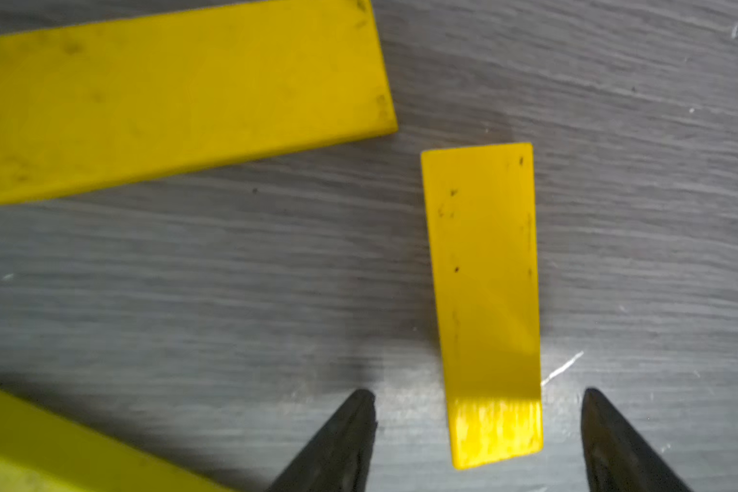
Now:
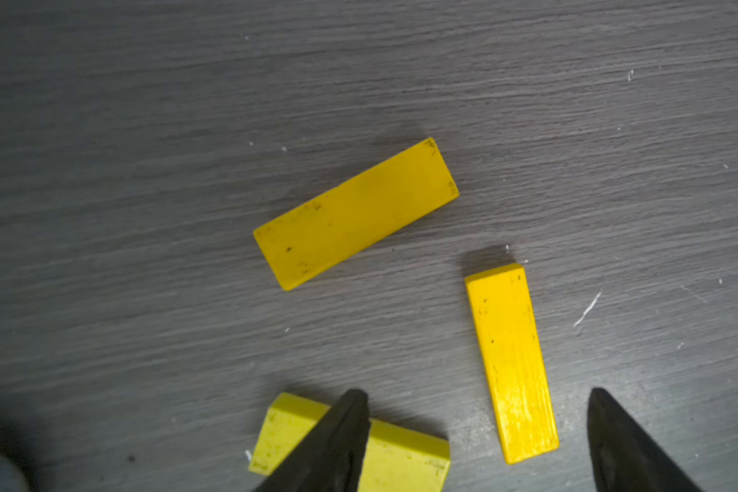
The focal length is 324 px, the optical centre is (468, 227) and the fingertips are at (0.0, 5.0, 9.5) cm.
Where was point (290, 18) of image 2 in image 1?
out of view
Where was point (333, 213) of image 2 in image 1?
[109, 75]
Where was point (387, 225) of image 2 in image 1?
[232, 140]
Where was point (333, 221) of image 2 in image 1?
[105, 92]
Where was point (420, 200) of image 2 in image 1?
[312, 112]
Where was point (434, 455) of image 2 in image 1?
out of view
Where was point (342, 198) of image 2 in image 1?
[137, 48]
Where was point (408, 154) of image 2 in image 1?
[306, 6]
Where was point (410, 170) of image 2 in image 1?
[304, 41]
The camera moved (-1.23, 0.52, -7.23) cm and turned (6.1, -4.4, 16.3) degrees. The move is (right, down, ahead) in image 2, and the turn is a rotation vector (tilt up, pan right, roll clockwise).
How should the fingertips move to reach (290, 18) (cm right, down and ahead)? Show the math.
Match in image 1: out of view, so can't triangulate
Estimated depth ~ 15.7 cm
Right of the camera ~ -8.7 cm
Down from the camera ~ -9.5 cm
From the fingertips = (right, down, depth) - fingertips = (-8.7, -9.5, 15.7) - (0.0, 5.0, 9.5) = (-8.7, -14.5, 6.2) cm
Between the fingers? no
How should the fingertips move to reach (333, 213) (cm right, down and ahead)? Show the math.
Match in image 1: (109, 75)
Lens distortion: small
With the camera's turn undone = (109, 75) rotated by (-6.1, 4.4, -16.3) degrees = (148, 216)
Shift in x = 148 - 333 = -185 px
Pixels from centre = 148 - 468 = -320 px
Depth = (focal length * move right - pixels from centre * move ahead) / shift = (324 * (-1.23) - (-320) * (-7.23)) / (-185) = (-398.52 - 2313.6) / (-185) = -2712.12 / (-185) = 14.7 cm
Right of the camera = (x - centre x) * depth / focal length = (333 - 468) * 14.7 / 324 = -6.1 cm
Down from the camera = (y - centre y) * depth / focal length = (213 - 227) * 14.7 / 324 = -0.6 cm
From the fingertips = (right, down, depth) - fingertips = (-6.1, -0.6, 14.7) - (0.0, 5.0, 9.5) = (-6.1, -5.6, 5.2) cm
Between the fingers? no
